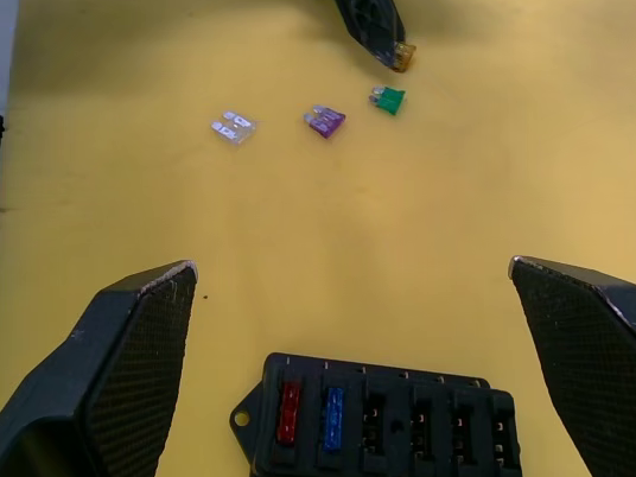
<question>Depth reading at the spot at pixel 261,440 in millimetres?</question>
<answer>152 millimeters</answer>
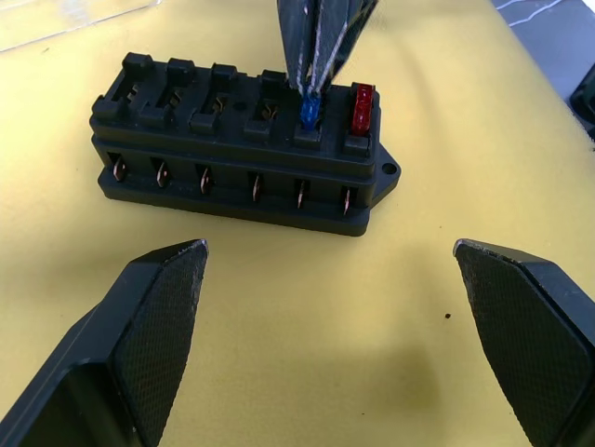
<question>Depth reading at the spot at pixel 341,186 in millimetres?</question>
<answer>115 millimeters</answer>
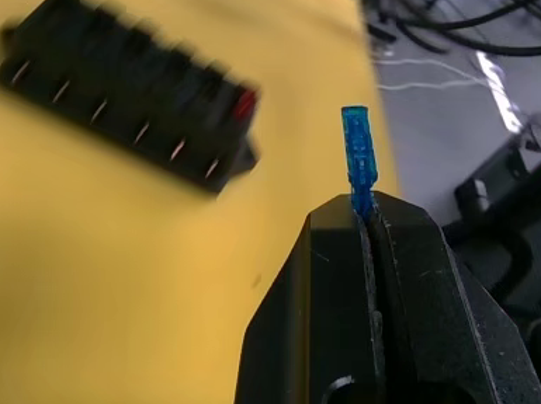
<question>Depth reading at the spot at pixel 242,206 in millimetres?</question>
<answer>231 millimeters</answer>
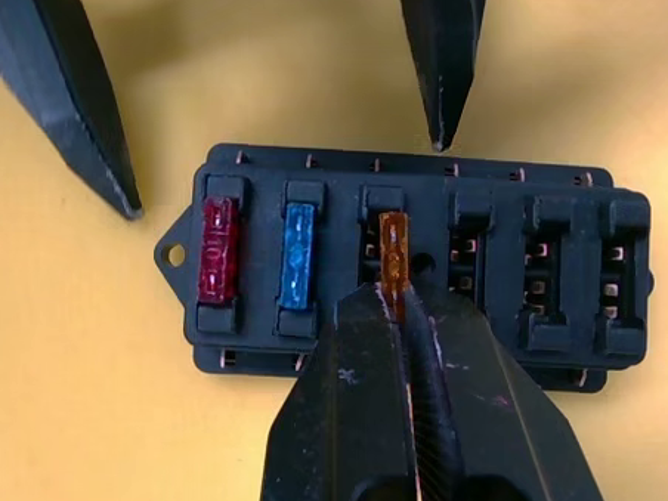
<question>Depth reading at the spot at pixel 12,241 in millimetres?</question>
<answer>136 millimeters</answer>
